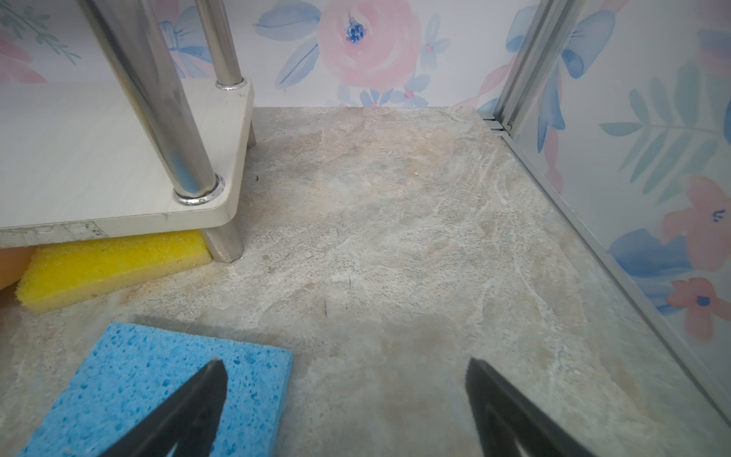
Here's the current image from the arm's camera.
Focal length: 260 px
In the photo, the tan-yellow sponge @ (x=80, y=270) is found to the left of the gripper.
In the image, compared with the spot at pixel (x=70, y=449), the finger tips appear higher.
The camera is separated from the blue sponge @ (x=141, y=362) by 15.4 centimetres.
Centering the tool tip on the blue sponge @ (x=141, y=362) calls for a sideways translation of 12.2 centimetres to the left.
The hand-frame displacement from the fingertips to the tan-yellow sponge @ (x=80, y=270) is 18.9 centimetres to the left, 2.0 centimetres down and 9.2 centimetres forward.
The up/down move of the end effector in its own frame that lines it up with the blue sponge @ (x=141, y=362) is 4.9 centimetres down.
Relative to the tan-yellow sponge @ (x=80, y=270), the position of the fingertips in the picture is lower.
